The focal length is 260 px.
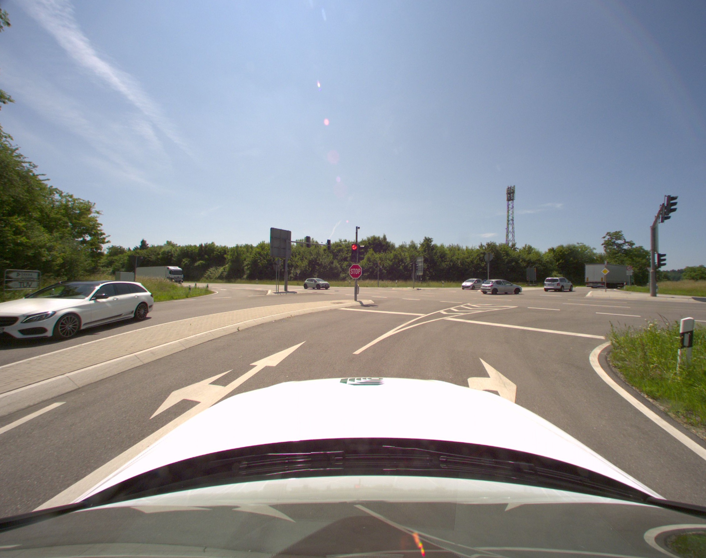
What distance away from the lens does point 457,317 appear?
10.7 m

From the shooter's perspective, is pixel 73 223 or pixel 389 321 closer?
pixel 389 321

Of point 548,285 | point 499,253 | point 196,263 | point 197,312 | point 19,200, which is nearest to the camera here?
point 197,312

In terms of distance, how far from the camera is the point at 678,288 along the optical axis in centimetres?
2880

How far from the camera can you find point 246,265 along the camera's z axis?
7156cm

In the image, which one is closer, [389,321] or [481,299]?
[389,321]

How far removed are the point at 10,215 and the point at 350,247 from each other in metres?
57.5

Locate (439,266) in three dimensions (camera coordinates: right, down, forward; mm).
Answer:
(18895, -2620, 60933)

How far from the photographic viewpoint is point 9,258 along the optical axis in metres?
13.8

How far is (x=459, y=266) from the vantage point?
60624 millimetres

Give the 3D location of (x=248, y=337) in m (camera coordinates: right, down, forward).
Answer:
(-2.84, 1.55, 6.85)

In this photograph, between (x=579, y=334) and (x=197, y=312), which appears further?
(x=197, y=312)

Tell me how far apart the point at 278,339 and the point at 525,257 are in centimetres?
6949

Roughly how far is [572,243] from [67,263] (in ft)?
313

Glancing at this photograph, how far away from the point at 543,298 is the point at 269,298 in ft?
68.7

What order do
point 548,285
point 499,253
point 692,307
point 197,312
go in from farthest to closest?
point 499,253, point 548,285, point 692,307, point 197,312

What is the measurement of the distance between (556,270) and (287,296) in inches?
3044

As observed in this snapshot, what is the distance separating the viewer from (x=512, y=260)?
6273 centimetres

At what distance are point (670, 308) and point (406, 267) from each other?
45501mm

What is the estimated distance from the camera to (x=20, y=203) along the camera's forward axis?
48.5 feet

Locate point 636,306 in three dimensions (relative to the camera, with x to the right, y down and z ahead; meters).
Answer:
(16.71, 1.70, 15.85)

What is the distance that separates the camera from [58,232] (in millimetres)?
18714

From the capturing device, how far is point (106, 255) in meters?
24.3
